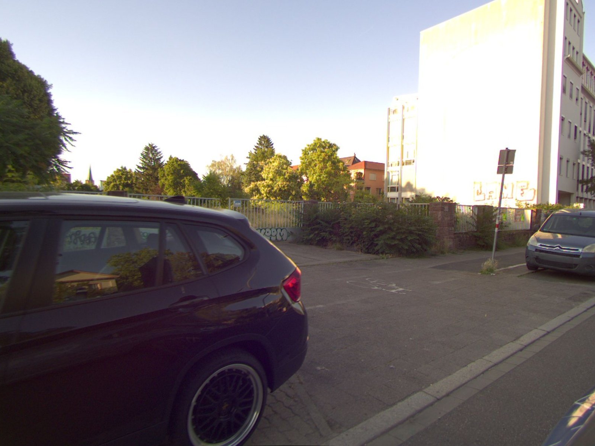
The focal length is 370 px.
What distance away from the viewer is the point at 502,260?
11.5 m

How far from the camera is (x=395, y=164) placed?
5509 cm

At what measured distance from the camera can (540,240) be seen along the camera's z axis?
1005 cm

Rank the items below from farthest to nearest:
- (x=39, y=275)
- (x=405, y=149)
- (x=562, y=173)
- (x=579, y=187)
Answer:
(x=405, y=149) > (x=579, y=187) > (x=562, y=173) > (x=39, y=275)

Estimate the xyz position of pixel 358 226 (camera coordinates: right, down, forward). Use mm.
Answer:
(2074, 123, 12516)

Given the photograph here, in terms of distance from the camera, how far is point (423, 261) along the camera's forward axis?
1069 centimetres

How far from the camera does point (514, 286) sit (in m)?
7.82

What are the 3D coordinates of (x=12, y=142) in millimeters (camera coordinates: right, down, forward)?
(-9276, -2527, 11805)

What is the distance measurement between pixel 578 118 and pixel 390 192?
2365cm

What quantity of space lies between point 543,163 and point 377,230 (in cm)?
2966

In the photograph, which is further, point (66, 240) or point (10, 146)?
point (10, 146)

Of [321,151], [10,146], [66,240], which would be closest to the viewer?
[66,240]

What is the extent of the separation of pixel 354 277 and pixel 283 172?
6275 centimetres

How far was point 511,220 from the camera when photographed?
1798 centimetres

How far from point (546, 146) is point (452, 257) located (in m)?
29.4

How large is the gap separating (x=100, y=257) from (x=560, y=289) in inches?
338

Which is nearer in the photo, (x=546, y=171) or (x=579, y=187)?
(x=546, y=171)

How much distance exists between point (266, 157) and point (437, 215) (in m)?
66.8

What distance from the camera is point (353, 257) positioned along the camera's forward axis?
1085 cm

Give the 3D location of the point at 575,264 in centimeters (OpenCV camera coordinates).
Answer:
(691, 99, 931)

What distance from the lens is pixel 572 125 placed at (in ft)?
117

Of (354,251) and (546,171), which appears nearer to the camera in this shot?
(354,251)

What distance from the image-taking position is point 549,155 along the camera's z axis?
1338 inches
